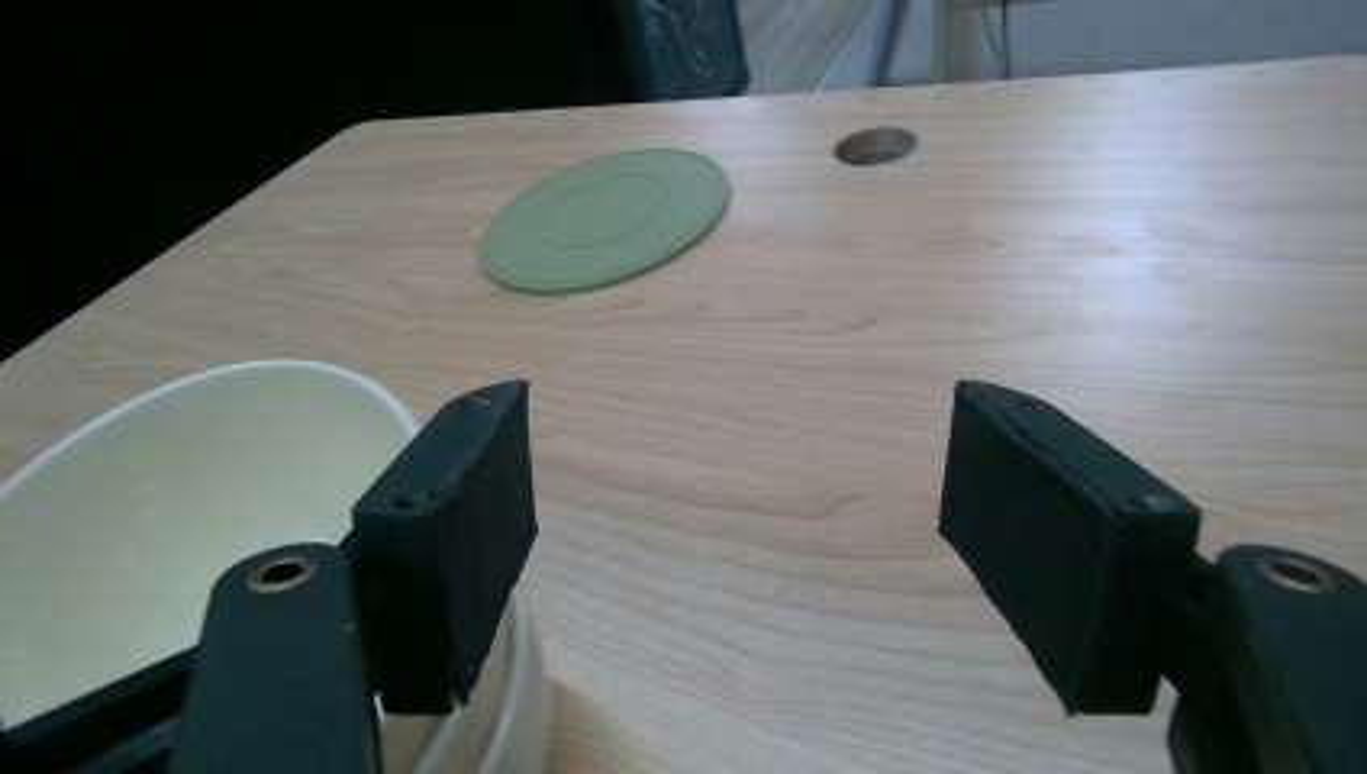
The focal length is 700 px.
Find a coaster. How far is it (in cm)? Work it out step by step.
Location: (620, 211)
Edge pixels: (481, 262), (726, 180)
Apparent size = √((726 − 481)² + (262 − 180)²) = 258 px
Real size ≈ 15.7 cm
Depth = focal length × real size ÷ apparent size = 700 × 15.7 ÷ 258 = 42.6 cm
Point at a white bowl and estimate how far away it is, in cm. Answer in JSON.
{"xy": [220, 472], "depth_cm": 17.6}
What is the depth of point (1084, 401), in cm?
25.0
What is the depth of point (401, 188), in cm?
55.5
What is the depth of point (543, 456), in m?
0.297
